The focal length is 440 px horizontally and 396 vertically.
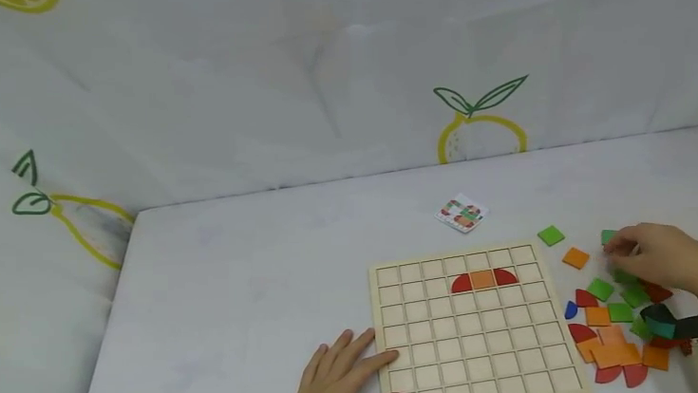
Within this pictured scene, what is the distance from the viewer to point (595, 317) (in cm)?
45.7

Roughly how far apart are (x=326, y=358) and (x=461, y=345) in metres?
0.155

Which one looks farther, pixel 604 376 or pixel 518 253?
pixel 518 253

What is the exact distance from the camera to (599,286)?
0.478m

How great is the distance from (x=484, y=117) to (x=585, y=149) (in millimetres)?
185

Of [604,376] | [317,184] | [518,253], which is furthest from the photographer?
[317,184]

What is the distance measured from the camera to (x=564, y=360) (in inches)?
17.14

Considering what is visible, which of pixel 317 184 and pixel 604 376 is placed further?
pixel 317 184

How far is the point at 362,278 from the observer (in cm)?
56.7

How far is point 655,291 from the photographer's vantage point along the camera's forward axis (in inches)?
17.70

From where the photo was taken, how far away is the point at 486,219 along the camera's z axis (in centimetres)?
58.4

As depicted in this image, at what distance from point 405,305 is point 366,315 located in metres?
0.051

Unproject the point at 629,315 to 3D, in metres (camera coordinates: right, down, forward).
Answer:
(0.317, 0.147, 0.446)

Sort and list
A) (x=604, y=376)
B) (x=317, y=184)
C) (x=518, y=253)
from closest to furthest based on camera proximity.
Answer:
(x=604, y=376), (x=518, y=253), (x=317, y=184)

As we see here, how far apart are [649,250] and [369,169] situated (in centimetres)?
39.5

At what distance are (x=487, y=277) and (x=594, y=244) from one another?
0.483 ft

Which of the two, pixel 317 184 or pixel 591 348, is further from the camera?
pixel 317 184

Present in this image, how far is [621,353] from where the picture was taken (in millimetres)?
424

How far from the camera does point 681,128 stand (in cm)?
61.3

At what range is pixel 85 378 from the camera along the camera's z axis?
552 millimetres

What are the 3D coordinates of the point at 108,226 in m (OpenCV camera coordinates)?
(-0.336, 0.051, 0.702)

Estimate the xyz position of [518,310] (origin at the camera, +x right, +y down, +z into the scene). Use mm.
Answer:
(198, 148, 487)

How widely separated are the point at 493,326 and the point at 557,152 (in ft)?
1.074
